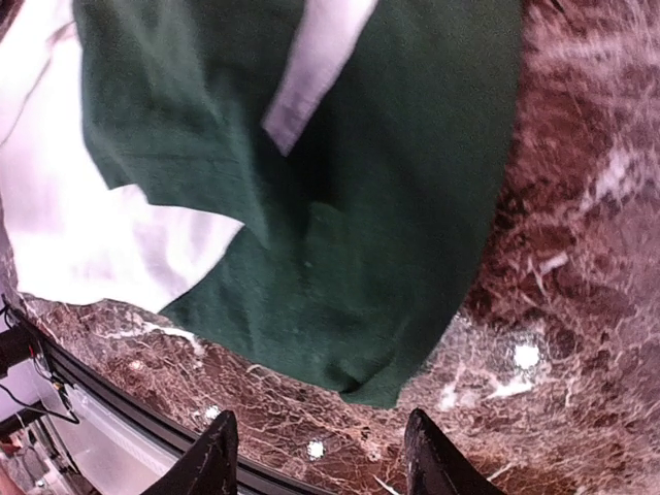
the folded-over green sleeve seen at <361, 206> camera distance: 12.4cm
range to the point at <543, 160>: 9.9cm
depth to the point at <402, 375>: 13.0cm
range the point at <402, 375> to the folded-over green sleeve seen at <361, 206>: 6.7cm
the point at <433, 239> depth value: 11.6cm
